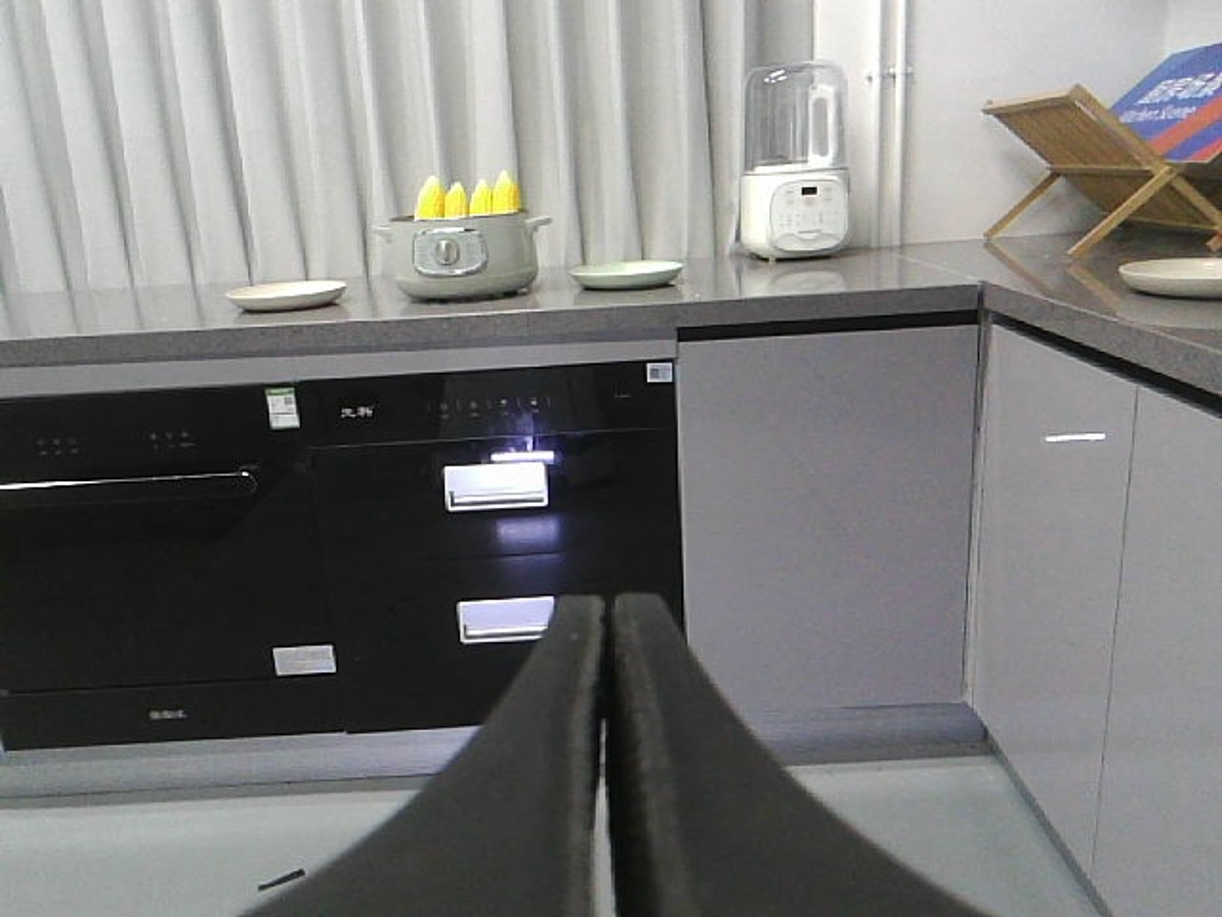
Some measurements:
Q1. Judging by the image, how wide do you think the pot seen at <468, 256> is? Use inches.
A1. 4.8 in

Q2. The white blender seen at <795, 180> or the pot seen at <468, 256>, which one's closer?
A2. the pot

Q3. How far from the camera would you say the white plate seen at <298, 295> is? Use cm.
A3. 156.1 cm

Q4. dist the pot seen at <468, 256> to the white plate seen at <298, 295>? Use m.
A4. 0.293 m

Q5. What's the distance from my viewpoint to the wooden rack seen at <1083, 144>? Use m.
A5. 1.667 m

